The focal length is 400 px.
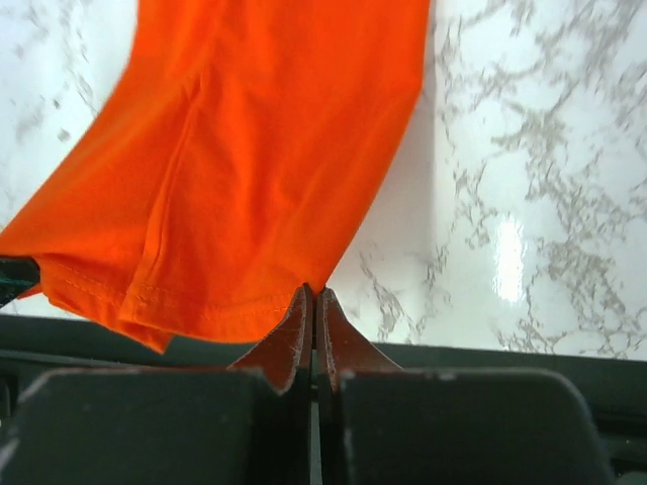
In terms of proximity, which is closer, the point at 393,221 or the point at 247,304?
the point at 247,304

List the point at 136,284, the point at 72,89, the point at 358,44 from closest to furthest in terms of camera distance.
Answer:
the point at 136,284 → the point at 358,44 → the point at 72,89

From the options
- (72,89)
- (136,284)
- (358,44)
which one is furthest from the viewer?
(72,89)

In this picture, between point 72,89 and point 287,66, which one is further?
point 72,89

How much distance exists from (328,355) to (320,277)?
11.1cm

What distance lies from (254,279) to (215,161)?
0.069 meters

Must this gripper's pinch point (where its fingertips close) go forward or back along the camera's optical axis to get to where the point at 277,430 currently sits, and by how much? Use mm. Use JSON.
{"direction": "back", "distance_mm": 99}

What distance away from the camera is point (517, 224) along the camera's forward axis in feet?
0.674

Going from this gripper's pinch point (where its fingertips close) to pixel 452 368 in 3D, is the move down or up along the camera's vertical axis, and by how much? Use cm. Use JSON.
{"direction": "down", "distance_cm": 5.0}

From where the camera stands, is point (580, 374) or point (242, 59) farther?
point (242, 59)

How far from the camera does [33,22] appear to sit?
295 mm

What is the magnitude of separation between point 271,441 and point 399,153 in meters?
0.197

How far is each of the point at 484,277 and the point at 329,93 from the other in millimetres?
132

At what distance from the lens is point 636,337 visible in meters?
0.193

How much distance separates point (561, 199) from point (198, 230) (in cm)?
18.7

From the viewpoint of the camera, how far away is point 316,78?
221 mm

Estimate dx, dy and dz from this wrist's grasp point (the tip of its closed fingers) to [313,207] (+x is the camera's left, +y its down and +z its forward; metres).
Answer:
(0.002, -0.039, 0.058)

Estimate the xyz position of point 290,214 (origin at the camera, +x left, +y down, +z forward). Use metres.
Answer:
(0.016, -0.015, 0.207)

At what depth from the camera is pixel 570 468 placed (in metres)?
0.029

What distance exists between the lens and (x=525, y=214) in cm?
20.4

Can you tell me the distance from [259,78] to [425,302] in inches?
6.22

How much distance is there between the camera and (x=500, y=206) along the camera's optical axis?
8.16 inches

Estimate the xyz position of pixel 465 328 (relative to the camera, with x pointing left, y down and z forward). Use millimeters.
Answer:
(-79, 47, 216)

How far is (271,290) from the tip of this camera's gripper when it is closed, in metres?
0.051

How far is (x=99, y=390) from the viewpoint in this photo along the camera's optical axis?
33 mm

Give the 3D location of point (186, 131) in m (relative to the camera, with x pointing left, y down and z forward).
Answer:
(0.075, -0.062, 0.218)

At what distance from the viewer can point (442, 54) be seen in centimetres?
21.1
